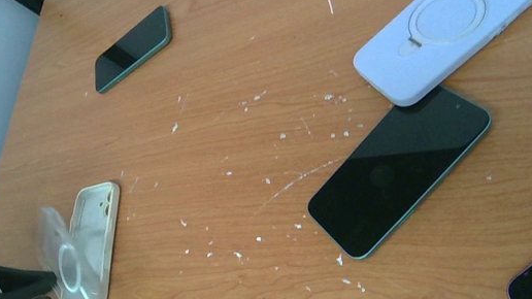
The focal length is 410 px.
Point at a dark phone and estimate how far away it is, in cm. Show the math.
Location: (399, 171)
Opposite edges: (330, 236), (461, 97)
Apparent size = √((461 - 330)² + (236 - 97)²) = 191 px
True size ≈ 14.6 cm
Distance = focal length · true size / apparent size = 410 · 14.6 / 191 = 31.3 cm
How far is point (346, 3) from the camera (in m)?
0.40
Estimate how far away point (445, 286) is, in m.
0.28
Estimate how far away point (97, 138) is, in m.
0.56
